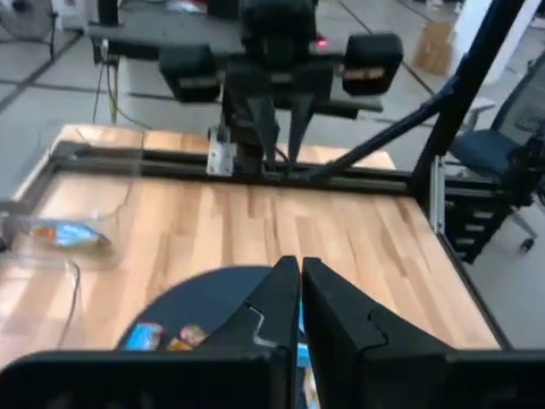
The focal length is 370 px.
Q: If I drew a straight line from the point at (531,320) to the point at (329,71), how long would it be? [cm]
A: 190.6 cm
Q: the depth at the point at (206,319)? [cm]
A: 48.8 cm
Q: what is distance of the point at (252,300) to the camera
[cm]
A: 7.6 cm
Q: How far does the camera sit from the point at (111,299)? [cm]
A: 49.4 cm
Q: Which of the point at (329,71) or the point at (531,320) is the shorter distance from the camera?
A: the point at (329,71)
